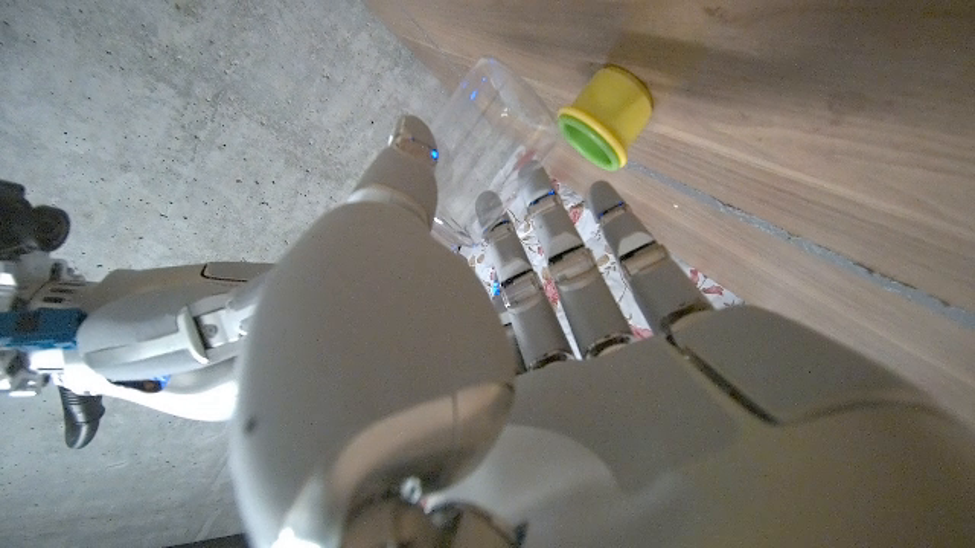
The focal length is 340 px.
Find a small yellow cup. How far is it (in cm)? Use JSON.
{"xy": [604, 121], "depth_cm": 20.0}
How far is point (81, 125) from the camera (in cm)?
52.3
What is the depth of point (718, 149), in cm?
20.2
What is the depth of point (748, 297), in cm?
41.9
